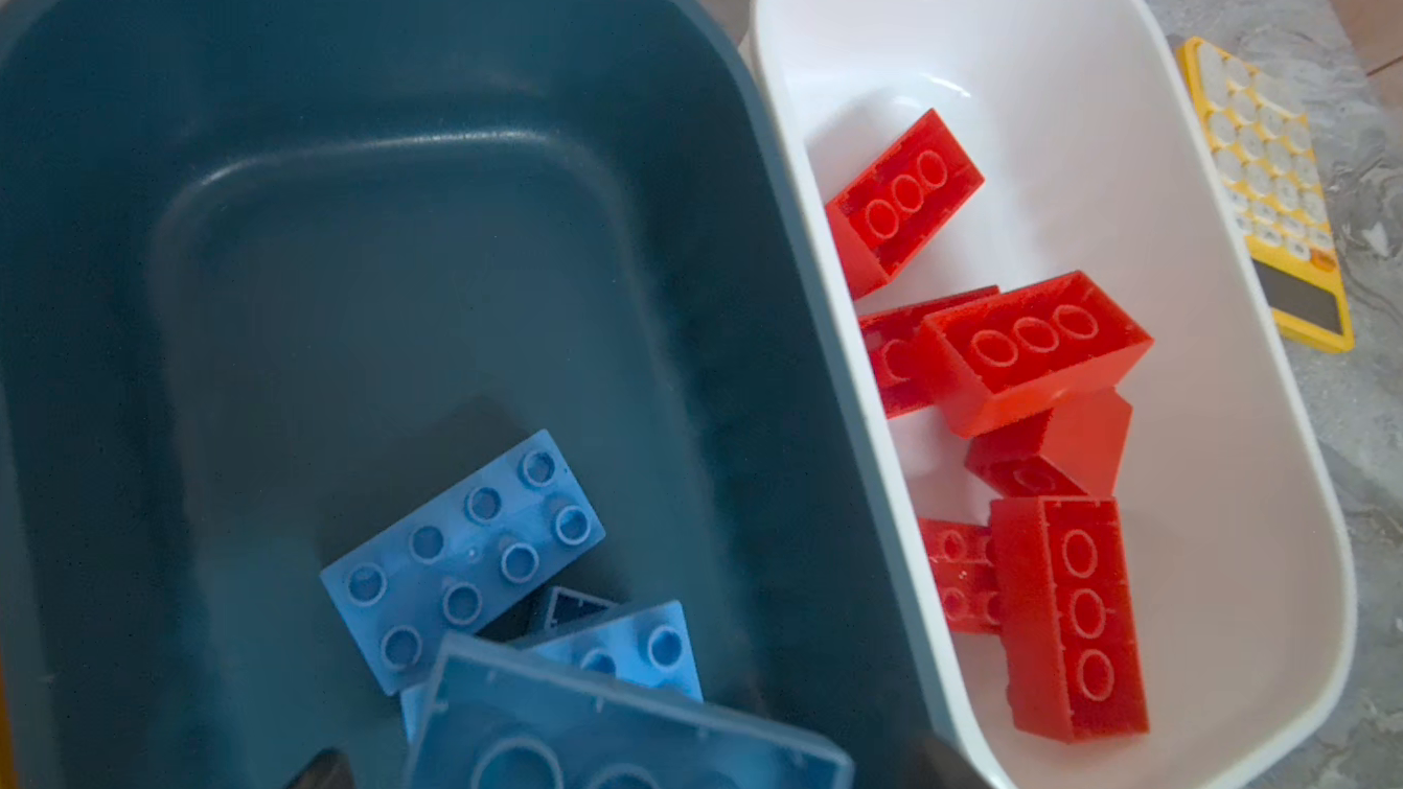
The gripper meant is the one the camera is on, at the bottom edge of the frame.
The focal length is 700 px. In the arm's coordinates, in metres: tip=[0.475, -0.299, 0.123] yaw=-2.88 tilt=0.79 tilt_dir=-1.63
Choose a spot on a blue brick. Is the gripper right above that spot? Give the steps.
Blue brick: pixel (499, 533)
Spot straight below the gripper: (623, 787)
Offset right in the picture: about -0.007 m
Offset up in the picture: about 0.037 m
Picture right, in the arm's axes = (cos(yaw), sin(yaw)) = (cos(-2.88), sin(-2.88)) = (-0.966, -0.259)
Picture up, in the arm's axes = (-sin(yaw), cos(yaw)) = (0.259, -0.966)
Move = offset right * picture right + offset up * picture up = -0.007 * (-0.966, -0.259) + 0.037 * (0.259, -0.966) = (0.016, -0.034) m
New position = tip + move = (0.475, -0.299) + (0.016, -0.034) = (0.491, -0.333) m
Length of the move = sqrt(0.016^2 + (-0.034)^2) = 0.038 m
Lined up (within 0.02 m)? 0.038 >= 0.02, so no
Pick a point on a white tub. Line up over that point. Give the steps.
White tub: pixel (966, 10)
Spot straight below the gripper: (623, 787)
Offset right in the picture: about 0.152 m
Offset up in the picture: about 0.212 m
Picture right, in the arm's axes = (cos(yaw), sin(yaw)) = (cos(-2.88), sin(-2.88)) = (-0.966, -0.259)
Picture up, in the arm's axes = (-sin(yaw), cos(yaw)) = (0.259, -0.966)
Move = offset right * picture right + offset up * picture up = 0.152 * (-0.966, -0.259) + 0.212 * (0.259, -0.966) = (-0.092, -0.244) m
New position = tip + move = (0.475, -0.299) + (-0.092, -0.244) = (0.383, -0.543) m
Length of the move = sqrt((-0.092)^2 + (-0.244)^2) = 0.261 m
Lined up to begin with (within 0.02 m)? 0.261 >= 0.02, so no
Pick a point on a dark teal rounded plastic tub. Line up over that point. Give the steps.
Dark teal rounded plastic tub: pixel (367, 202)
Spot straight below the gripper: (623, 787)
Offset right in the picture: about -0.045 m
Offset up in the picture: about 0.125 m
Picture right, in the arm's axes = (cos(yaw), sin(yaw)) = (cos(-2.88), sin(-2.88)) = (-0.966, -0.259)
Picture up, in the arm's axes = (-sin(yaw), cos(yaw)) = (0.259, -0.966)
Move = offset right * picture right + offset up * picture up = -0.045 * (-0.966, -0.259) + 0.125 * (0.259, -0.966) = (0.076, -0.109) m
New position = tip + move = (0.475, -0.299) + (0.076, -0.109) = (0.551, -0.408) m
Length of the move = sqrt(0.076^2 + (-0.109)^2) = 0.133 m
Lined up to begin with (within 0.02 m)? 0.133 >= 0.02, so no
